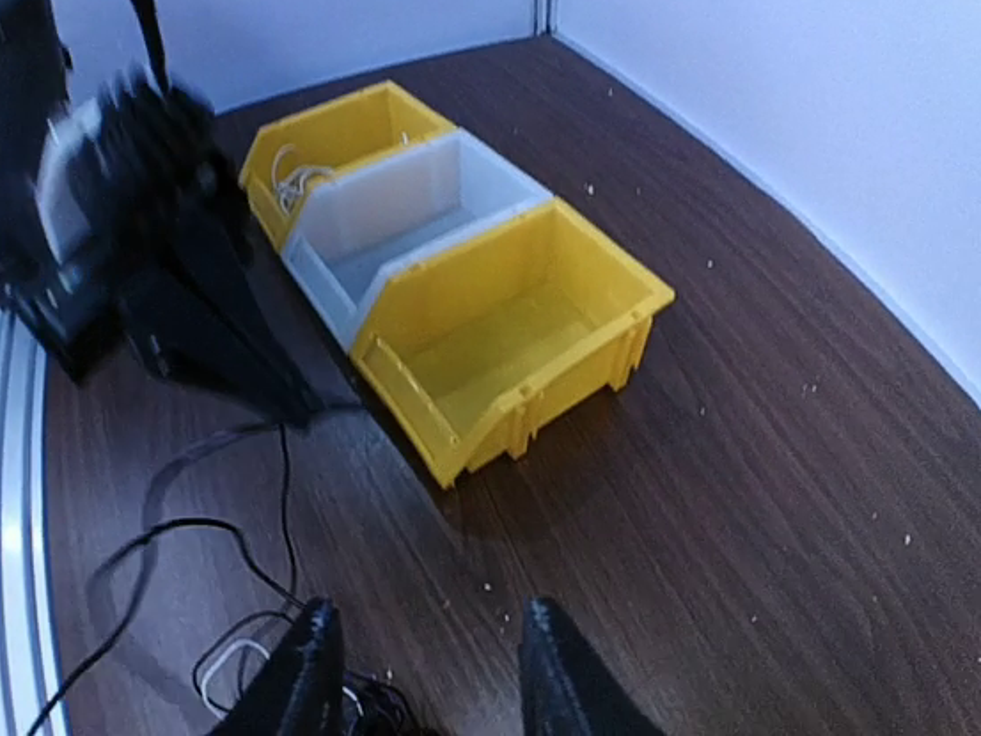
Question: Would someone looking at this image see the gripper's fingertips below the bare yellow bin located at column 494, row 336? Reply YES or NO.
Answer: YES.

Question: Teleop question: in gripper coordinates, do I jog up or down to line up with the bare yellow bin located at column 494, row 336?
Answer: Move down.

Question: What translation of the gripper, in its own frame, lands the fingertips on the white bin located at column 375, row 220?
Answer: Shift 42 mm to the left, 47 mm down and 422 mm forward.

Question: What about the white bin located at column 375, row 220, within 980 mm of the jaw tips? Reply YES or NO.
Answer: YES

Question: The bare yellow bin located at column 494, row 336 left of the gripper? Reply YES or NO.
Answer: NO

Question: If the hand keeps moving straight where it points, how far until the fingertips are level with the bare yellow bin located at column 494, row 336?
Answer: Still 332 mm.

